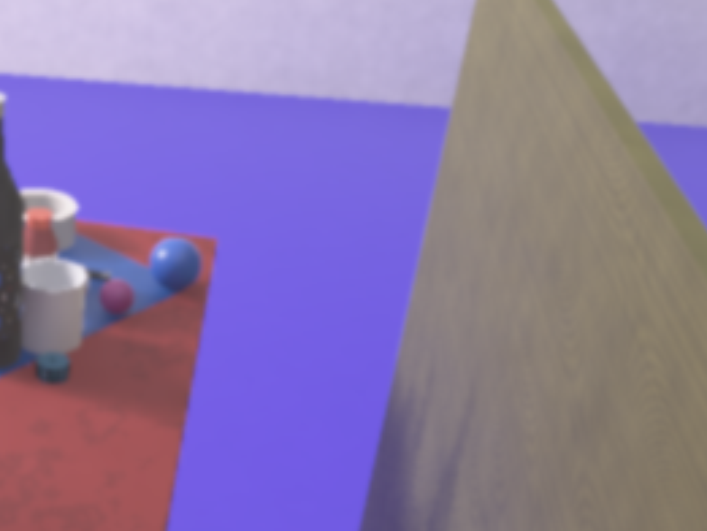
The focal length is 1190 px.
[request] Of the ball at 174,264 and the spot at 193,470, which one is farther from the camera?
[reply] spot at 193,470
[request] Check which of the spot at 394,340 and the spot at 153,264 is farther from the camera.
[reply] spot at 394,340
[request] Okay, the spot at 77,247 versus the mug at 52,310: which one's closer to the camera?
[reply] mug at 52,310
